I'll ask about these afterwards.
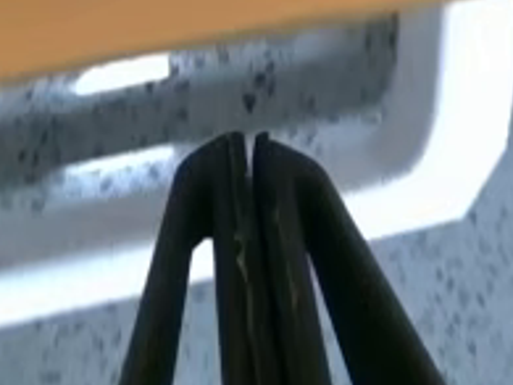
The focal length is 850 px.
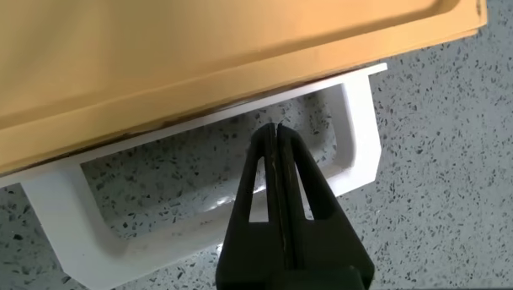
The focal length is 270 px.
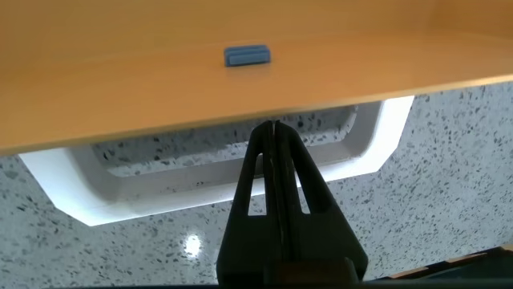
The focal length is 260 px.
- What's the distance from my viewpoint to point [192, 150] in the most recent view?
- 13.5 centimetres
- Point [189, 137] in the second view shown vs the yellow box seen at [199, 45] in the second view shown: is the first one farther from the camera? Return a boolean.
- True
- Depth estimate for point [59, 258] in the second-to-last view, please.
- 9.8 centimetres
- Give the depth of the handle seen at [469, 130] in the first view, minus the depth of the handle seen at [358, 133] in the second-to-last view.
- 2.2 centimetres
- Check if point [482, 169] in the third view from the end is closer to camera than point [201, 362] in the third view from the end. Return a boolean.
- True
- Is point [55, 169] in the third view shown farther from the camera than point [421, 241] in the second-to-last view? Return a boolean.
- False
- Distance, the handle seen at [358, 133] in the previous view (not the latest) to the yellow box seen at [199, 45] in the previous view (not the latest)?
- 8.7 centimetres
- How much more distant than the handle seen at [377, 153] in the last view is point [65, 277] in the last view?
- 2.7 centimetres
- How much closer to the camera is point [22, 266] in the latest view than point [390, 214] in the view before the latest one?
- 4.6 centimetres
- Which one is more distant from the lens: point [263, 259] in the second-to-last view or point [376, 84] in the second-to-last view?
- Point [376, 84] in the second-to-last view
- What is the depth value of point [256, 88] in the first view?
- 17.2 centimetres
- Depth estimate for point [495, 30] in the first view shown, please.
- 14.1 centimetres
